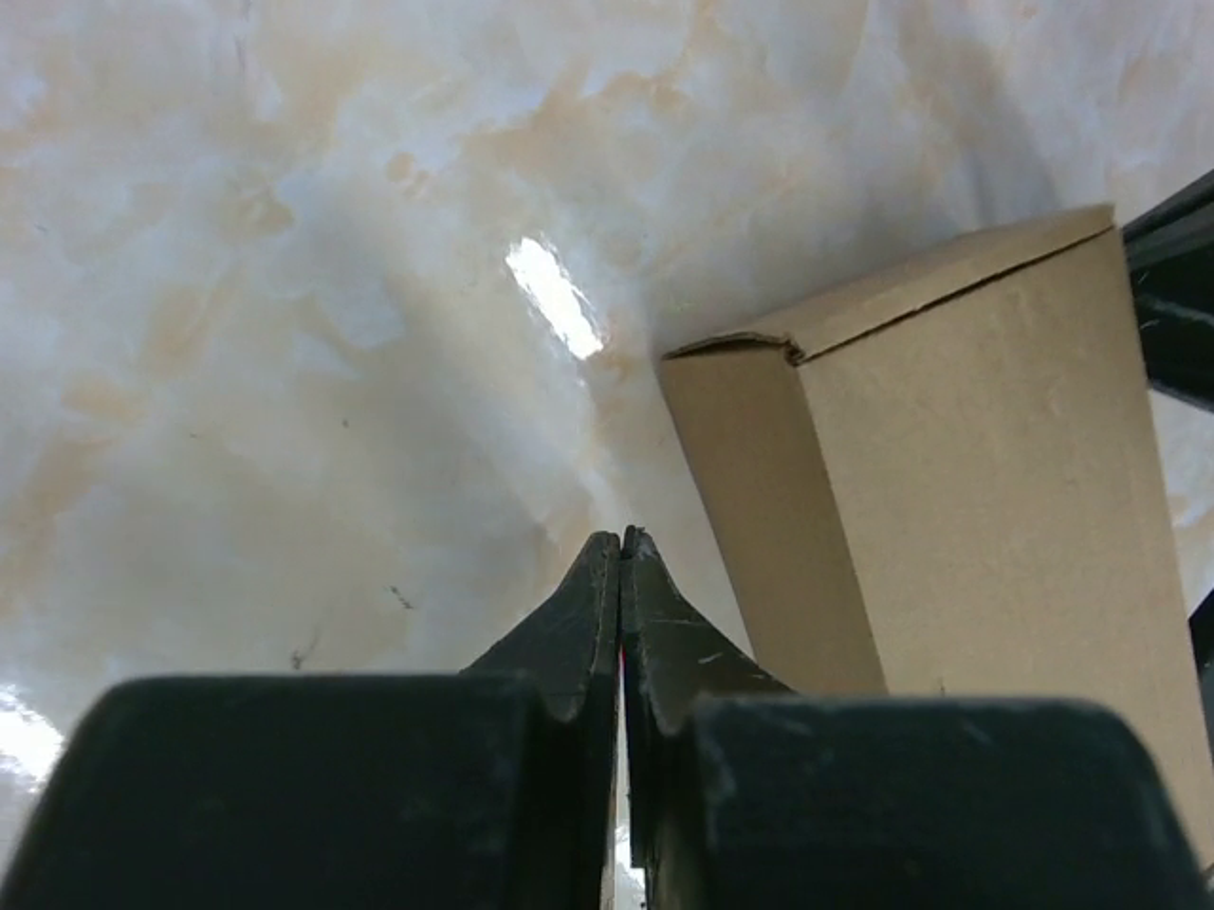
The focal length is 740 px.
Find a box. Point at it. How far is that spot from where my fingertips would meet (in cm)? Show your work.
Where the fingertips would meet: pixel (621, 551), depth ≈ 14.9 cm
Box: pixel (920, 450), depth ≈ 14.2 cm
Ahead = object depth − fingertip depth = 14.2 − 14.9 = -0.7 cm
Right of the fingertips ≈ 5.8 cm
Down from the fingertips ≈ -2.0 cm
Distance = √(ahead² + right² + down²) = √((-0.7)² + 5.8² + (-2.0)²) = 6.2 cm
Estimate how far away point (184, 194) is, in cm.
13.8
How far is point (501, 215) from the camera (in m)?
0.161
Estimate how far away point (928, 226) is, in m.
0.207
